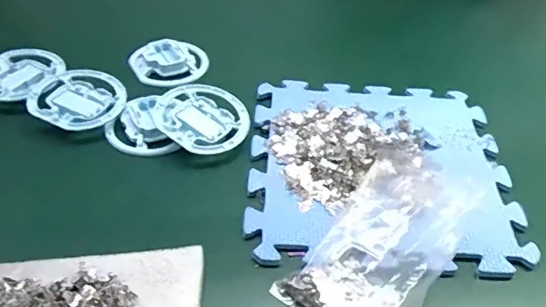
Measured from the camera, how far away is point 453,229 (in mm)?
441

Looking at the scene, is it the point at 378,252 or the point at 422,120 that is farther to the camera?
the point at 422,120

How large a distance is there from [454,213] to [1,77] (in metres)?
0.624

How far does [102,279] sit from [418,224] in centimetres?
28.2

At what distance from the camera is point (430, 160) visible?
0.577 m

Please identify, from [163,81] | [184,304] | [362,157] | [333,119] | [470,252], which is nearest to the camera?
[184,304]

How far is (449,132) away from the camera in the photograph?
0.624m

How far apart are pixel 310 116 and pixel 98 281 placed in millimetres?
314

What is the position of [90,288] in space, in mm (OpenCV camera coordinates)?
(-152, 112, 429)

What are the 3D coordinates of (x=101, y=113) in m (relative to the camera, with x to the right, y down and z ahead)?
(-0.210, -0.049, 0.636)

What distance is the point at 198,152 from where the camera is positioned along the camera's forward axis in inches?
23.14

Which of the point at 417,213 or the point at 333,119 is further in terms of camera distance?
the point at 333,119

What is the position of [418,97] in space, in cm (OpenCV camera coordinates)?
(19.7, -7.5, 68.6)

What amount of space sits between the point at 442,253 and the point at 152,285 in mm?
256

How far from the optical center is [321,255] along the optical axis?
0.453 meters

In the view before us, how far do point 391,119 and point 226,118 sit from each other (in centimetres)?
20.5

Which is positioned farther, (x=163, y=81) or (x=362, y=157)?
(x=163, y=81)

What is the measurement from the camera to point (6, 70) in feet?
2.371

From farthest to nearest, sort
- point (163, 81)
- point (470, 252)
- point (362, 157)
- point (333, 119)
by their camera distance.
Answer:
1. point (163, 81)
2. point (333, 119)
3. point (362, 157)
4. point (470, 252)

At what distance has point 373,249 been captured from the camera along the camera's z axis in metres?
0.452

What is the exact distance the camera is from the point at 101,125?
625 mm

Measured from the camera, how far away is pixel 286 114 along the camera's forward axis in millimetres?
638

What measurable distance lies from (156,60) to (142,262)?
1.219 ft
